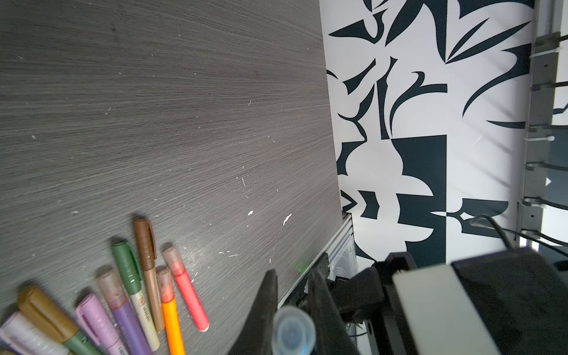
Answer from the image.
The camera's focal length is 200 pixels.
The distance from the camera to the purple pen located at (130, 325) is 8.7 inches.
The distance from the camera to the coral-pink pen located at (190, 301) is 10.8 inches.
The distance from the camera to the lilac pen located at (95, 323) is 7.9 inches.
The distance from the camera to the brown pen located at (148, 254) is 9.2 inches.
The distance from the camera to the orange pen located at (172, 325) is 10.0 inches.
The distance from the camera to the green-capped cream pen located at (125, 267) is 8.6 inches.
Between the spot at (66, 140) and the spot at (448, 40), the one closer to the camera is the spot at (66, 140).
